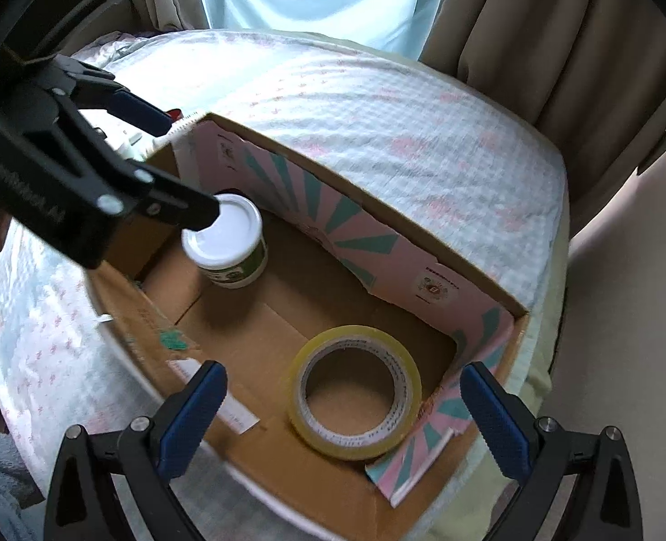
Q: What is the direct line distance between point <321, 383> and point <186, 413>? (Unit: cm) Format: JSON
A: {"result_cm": 15.1}
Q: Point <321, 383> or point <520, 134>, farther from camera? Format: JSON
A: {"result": "point <520, 134>"}
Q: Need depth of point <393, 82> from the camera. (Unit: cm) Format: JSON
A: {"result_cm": 41.2}
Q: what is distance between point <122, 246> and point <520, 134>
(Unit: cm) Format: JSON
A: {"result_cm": 61.4}
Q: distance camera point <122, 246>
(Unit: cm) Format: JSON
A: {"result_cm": 20.7}
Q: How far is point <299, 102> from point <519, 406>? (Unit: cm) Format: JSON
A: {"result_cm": 45.0}
